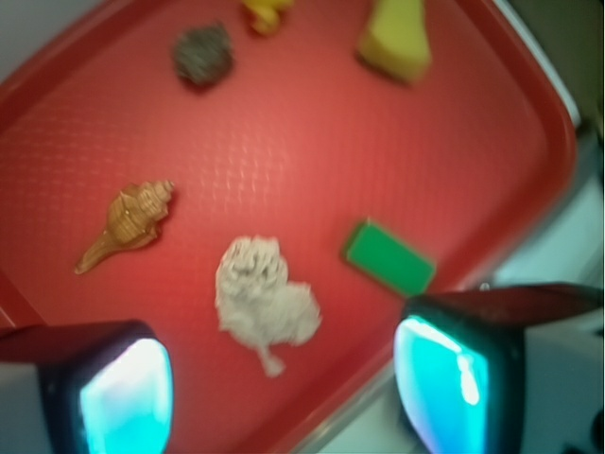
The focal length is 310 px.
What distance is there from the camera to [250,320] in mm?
176

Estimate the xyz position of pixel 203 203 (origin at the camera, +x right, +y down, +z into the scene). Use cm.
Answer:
(-5.5, -1.8, 20.6)

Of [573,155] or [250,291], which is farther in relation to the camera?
[573,155]

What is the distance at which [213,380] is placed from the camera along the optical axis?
0.21 meters

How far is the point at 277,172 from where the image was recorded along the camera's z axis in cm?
21.3

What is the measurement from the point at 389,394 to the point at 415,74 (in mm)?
232

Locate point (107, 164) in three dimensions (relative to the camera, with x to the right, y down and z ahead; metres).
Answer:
(-0.117, -0.044, 0.198)

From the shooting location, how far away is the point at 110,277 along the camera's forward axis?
0.656ft

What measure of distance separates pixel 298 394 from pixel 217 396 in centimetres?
5.7

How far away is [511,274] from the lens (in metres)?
0.24

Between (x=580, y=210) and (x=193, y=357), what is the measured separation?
343mm

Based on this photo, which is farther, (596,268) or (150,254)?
(596,268)

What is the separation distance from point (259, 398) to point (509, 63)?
1.052ft

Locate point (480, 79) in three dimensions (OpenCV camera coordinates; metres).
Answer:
(0.151, -0.119, 0.232)

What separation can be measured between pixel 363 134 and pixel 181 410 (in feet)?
0.76

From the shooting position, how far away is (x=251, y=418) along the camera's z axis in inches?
8.52

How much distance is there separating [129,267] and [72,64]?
0.454 ft

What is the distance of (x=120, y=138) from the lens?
19.8 centimetres

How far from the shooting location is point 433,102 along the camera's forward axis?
0.23 m

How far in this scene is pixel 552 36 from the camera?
234 mm
